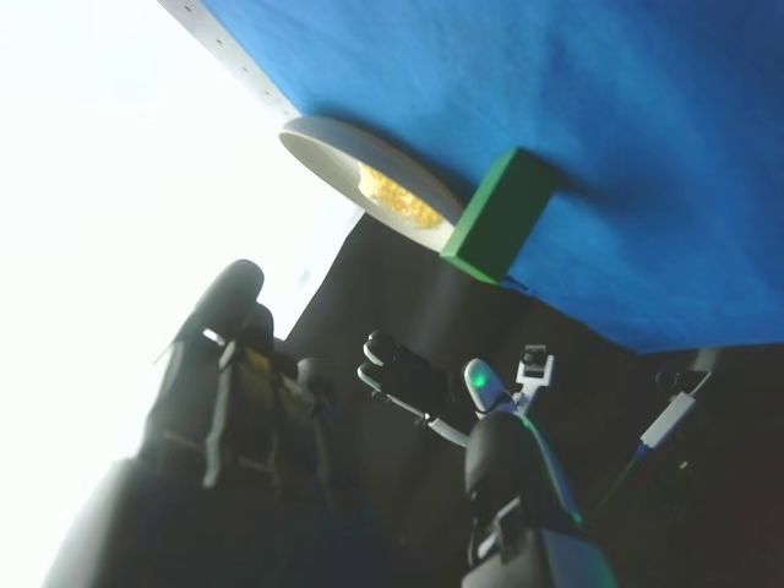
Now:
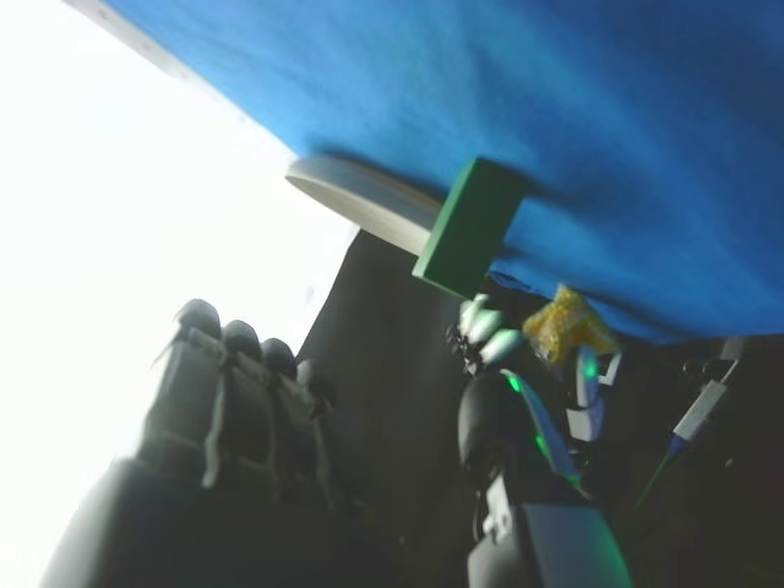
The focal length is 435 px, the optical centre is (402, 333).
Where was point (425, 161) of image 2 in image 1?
[459, 148]
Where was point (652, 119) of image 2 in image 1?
[711, 123]
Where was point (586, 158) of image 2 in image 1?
[630, 158]
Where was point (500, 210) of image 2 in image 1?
[532, 201]
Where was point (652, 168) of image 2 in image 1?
[694, 172]
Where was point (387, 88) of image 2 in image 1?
[445, 70]
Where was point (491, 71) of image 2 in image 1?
[563, 63]
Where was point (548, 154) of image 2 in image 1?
[592, 151]
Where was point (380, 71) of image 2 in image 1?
[444, 52]
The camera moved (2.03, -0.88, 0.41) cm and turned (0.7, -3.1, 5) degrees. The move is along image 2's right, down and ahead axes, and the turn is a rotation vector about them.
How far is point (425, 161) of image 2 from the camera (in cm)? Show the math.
Match in image 1: (459, 148)
Lens distortion: small
Corrected for the turn = (459, 148) rotated by (-0.7, 3.1, -5) degrees = (467, 148)
Disparity in x = 467 - 425 = 42 px
Pixels from centre = 467 - 402 = 65 px
Depth = (focal length · move right - pixels from centre · move ahead) / disparity = (435 · 2.03 - 65 · 0.41) / 42 = (883.05 - 26.65) / 42 = 856.4 / 42 = 20.4 cm
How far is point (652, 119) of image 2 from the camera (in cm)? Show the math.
Match in image 1: (711, 123)
Lens distortion: too large to triangulate
Depth by eye ≈ 9.4 cm
